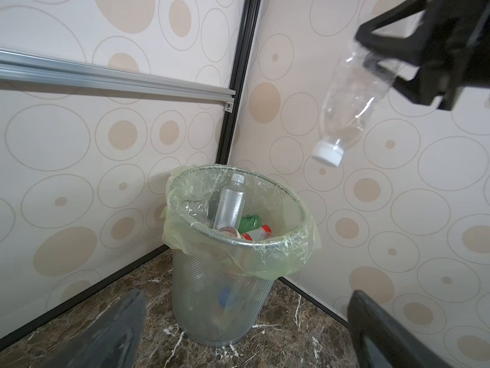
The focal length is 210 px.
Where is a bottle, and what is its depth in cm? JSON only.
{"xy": [231, 203], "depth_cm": 47.1}
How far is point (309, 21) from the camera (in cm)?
49.6
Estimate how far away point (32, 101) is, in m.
0.295
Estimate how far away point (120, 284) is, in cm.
48.8
